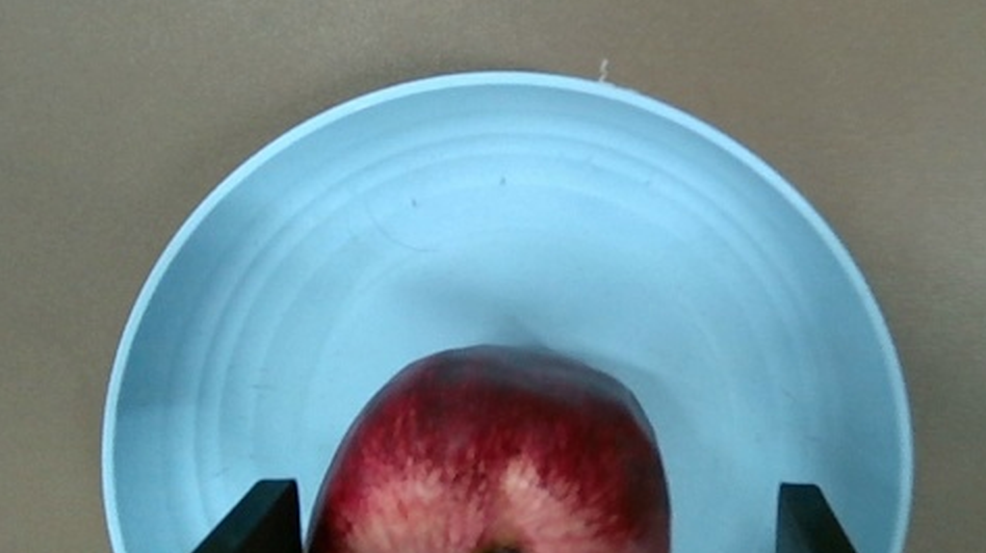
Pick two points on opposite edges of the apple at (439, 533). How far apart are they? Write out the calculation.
Actual size ≈ 6.3 cm
Edges: (315, 533), (668, 533)
Size in the image = 668 - 315 = 353 px
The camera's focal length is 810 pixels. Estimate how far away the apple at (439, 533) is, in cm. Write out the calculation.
Distance = focal length · actual size / size in the image = 810 · 6.3 / 353 = 14.5 cm
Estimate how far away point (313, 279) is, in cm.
20.9
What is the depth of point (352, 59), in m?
0.211
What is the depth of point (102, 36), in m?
0.209
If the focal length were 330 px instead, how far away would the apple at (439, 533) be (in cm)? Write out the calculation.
Distance = focal length · actual size / size in the image = 330 · 6.3 / 353 = 5.9 cm
